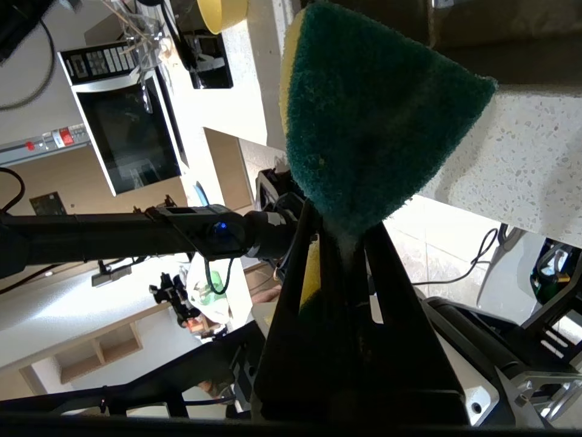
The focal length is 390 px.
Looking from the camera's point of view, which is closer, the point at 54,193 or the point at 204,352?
the point at 204,352

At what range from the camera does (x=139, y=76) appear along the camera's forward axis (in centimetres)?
129.6

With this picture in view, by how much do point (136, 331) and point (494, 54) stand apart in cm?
533.1

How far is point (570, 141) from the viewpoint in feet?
0.77

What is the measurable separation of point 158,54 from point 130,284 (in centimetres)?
254.5

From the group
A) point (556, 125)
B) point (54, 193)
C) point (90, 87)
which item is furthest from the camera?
point (54, 193)

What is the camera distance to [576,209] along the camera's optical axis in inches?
9.71

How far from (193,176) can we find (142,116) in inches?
10.81

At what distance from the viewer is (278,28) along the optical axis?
52.4cm

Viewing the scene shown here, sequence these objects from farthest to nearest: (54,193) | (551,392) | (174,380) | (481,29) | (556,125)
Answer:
(54,193) → (551,392) → (481,29) → (174,380) → (556,125)

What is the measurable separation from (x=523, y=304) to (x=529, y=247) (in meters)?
0.18

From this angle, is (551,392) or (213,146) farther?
(213,146)

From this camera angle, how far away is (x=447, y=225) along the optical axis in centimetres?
156.2

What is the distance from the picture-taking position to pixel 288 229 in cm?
70.6

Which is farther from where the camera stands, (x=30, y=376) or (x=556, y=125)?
(x=30, y=376)

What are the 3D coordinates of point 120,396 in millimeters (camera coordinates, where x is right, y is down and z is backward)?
(-145, 152, -335)

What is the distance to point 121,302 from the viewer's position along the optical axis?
331.0cm

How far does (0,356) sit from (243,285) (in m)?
2.60

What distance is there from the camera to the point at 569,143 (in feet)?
0.78

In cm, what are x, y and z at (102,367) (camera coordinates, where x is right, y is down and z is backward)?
(-233.5, 184.4, -486.3)

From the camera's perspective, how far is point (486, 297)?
1.18 metres

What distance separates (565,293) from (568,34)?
0.69 m

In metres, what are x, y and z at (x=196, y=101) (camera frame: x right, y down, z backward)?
(-0.261, -0.322, -1.086)
